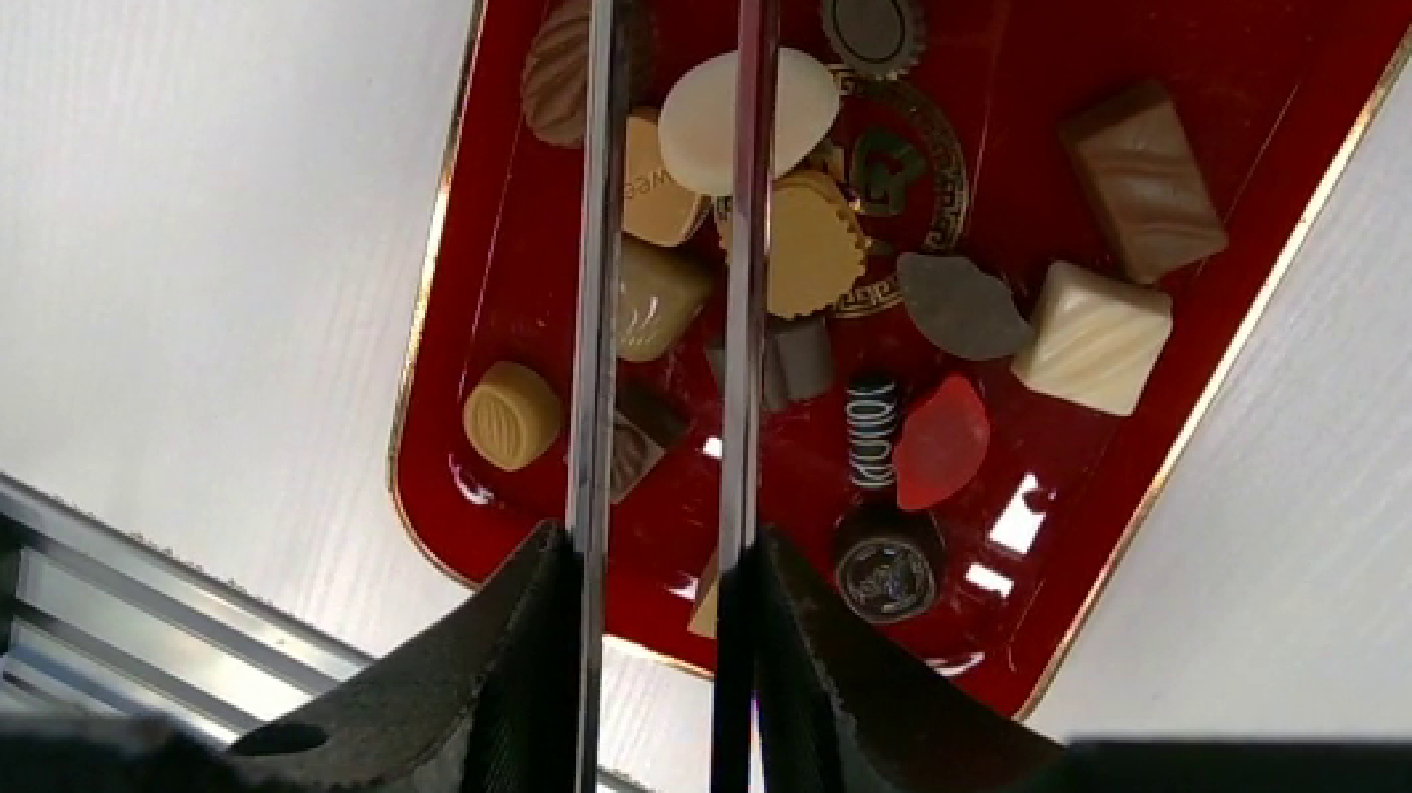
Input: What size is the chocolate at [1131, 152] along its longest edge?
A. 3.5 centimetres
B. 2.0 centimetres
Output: A
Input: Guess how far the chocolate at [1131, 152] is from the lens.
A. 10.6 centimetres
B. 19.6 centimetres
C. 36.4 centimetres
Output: B
